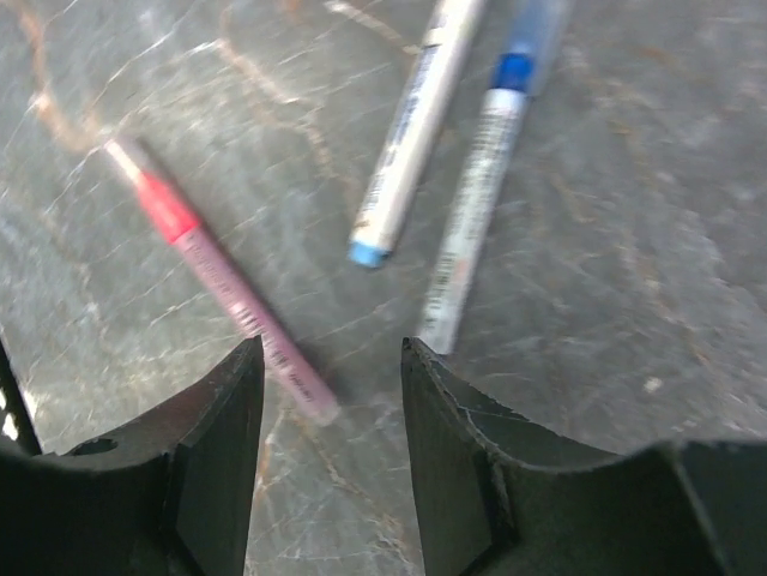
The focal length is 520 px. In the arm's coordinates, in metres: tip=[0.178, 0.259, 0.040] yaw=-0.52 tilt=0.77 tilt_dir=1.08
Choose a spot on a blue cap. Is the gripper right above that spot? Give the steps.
Blue cap: pixel (364, 255)
Going straight down, the gripper lands at: (337, 325)
Gap right in the picture ≈ 0.010 m
Gap up in the picture ≈ 0.025 m
Picture right, in the arm's axes = (cos(yaw), sin(yaw)) = (cos(-0.52), sin(-0.52)) = (0.868, -0.497)
Picture up, in the arm's axes = (-sin(yaw), cos(yaw)) = (0.497, 0.868)
Move = gap right × picture right + gap up × picture up = 0.010 × (0.868, -0.497) + 0.025 × (0.497, 0.868) = (0.021, 0.017) m
Target = tip + move = (0.178, 0.259) + (0.021, 0.017) = (0.199, 0.276) m
Length of the move = √(0.021² + 0.017²) = 0.027 m
Lined up (within 0.02 m)? 0.027 ≥ 0.02, so no
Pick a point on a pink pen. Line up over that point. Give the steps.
Pink pen: pixel (177, 222)
Going straight down, the gripper lands at: (337, 325)
Gap right in the picture ≈ -0.053 m
Gap up in the picture ≈ 0.036 m
Picture right, in the arm's axes = (cos(yaw), sin(yaw)) = (cos(-0.52), sin(-0.52)) = (0.868, -0.497)
Picture up, in the arm's axes = (-sin(yaw), cos(yaw)) = (0.497, 0.868)
Move = gap right × picture right + gap up × picture up = -0.053 × (0.868, -0.497) + 0.036 × (0.497, 0.868) = (-0.028, 0.058) m
Target = tip + move = (0.178, 0.259) + (-0.028, 0.058) = (0.150, 0.317) m
Length of the move = √((-0.028)² + 0.058²) = 0.064 m
Lined up to begin with (within 0.02 m)? 0.064 ≥ 0.02, so no
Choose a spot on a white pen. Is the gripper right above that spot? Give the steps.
White pen: pixel (406, 171)
Going straight down, the gripper lands at: (337, 325)
Gap right in the picture ≈ 0.023 m
Gap up in the picture ≈ 0.052 m
Picture right, in the arm's axes = (cos(yaw), sin(yaw)) = (cos(-0.52), sin(-0.52)) = (0.868, -0.497)
Picture up, in the arm's axes = (-sin(yaw), cos(yaw)) = (0.497, 0.868)
Move = gap right × picture right + gap up × picture up = 0.023 × (0.868, -0.497) + 0.052 × (0.497, 0.868) = (0.046, 0.034) m
Target = tip + move = (0.178, 0.259) + (0.046, 0.034) = (0.224, 0.293) m
Length of the move = √(0.046² + 0.034²) = 0.057 m
Lined up (within 0.02 m)? 0.057 ≥ 0.02, so no
